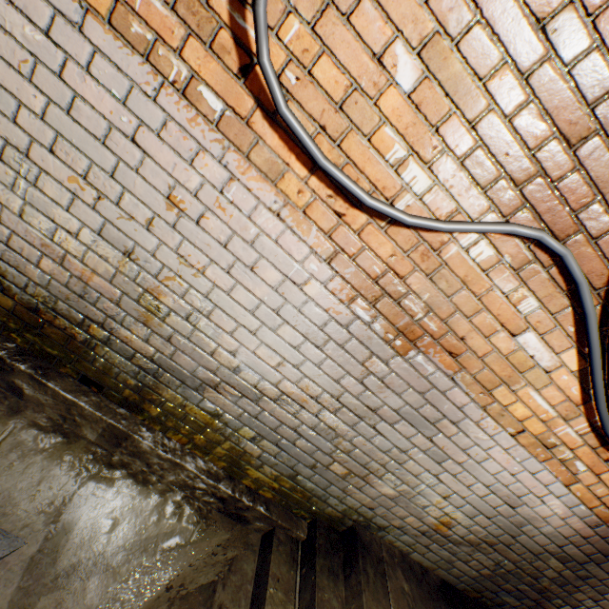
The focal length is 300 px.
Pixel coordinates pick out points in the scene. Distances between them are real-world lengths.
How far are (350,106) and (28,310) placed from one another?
1.90m

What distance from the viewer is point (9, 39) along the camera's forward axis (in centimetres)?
112

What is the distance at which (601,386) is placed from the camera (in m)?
1.49

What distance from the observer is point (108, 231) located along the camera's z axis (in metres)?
1.42

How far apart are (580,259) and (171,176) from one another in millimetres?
1765

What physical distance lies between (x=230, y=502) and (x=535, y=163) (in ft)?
8.28

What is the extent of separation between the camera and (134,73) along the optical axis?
3.74 ft

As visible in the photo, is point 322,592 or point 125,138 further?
point 322,592

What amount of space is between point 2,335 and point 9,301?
9.9 inches

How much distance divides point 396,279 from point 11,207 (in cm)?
180

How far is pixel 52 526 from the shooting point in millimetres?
1643

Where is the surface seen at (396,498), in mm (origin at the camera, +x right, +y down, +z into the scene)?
(646, 1363, 2143)

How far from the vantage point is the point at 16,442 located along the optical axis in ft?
5.49

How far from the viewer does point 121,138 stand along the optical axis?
1.24 metres

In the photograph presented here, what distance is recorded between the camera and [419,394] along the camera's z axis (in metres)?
1.72

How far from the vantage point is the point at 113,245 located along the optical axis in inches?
57.1

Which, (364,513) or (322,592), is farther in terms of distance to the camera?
(364,513)

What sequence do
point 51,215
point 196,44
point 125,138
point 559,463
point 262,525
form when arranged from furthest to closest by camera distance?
point 262,525
point 559,463
point 51,215
point 125,138
point 196,44

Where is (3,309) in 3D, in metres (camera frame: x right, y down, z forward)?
(-1.63, 0.03, 1.65)

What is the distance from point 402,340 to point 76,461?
6.54 ft

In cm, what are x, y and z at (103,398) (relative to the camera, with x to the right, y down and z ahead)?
(-124, 58, 188)

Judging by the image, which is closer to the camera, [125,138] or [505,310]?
[125,138]

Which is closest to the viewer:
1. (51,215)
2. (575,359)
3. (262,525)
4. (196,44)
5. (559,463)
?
(196,44)
